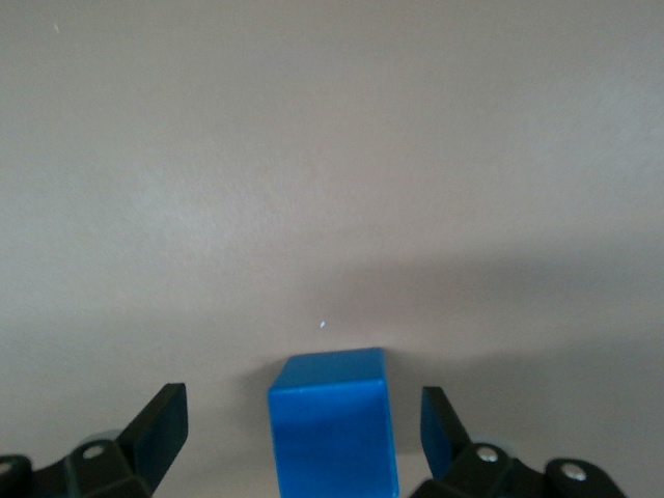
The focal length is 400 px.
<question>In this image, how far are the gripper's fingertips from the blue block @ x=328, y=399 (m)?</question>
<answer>My estimate: 0.008 meters.</answer>
